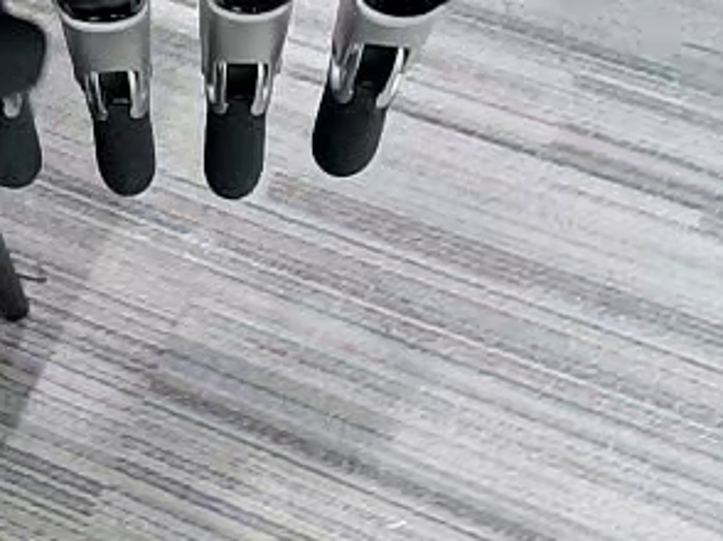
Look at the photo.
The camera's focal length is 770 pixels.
The spot at (70, 451) vs the spot at (259, 306): is the first one nearer the camera?
Yes.
The spot at (721, 232) vs the spot at (62, 190): is the first one nearer the camera?
No.
Tell me how far into the scene the spot at (623, 259) sits, measured from the camera. Use centimeters.
I'd estimate 70.7 cm.
I want to know how far the spot at (596, 286) is from the camera. Use centimeters.
It's roughly 69.0 cm from the lens.
Tell me the distance from the camera to the spot at (456, 271). Use centimeters.
Somewhere near 66.7 cm.
Distance of the spot at (62, 190) relative to the spot at (721, 232) (centimeters)?
approx 54.5 cm
